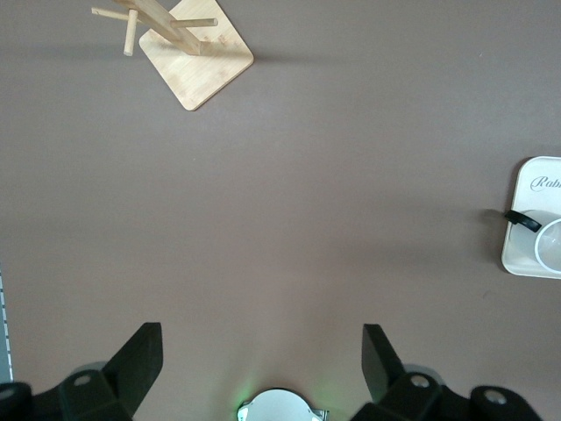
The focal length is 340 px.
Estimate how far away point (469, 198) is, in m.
0.627
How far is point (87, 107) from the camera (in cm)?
66.9
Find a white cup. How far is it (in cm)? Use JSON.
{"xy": [536, 228], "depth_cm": 54.8}
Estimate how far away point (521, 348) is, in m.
0.670
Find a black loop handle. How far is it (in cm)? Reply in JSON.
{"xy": [514, 217], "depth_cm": 57.7}
